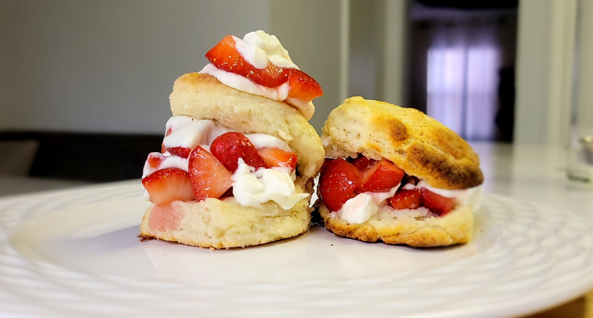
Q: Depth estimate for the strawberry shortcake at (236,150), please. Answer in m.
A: About 0.276 m from the camera.
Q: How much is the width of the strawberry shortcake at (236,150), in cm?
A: Maybe 6.2 cm.
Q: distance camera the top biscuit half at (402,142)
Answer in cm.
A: It's about 28.3 cm away.
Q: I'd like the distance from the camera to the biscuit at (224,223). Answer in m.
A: Depth: 0.275 m.
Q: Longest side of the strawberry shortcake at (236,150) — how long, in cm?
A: I'd guess 8.8 cm.
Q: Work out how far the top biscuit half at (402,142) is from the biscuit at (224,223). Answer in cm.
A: Roughly 7.8 cm.
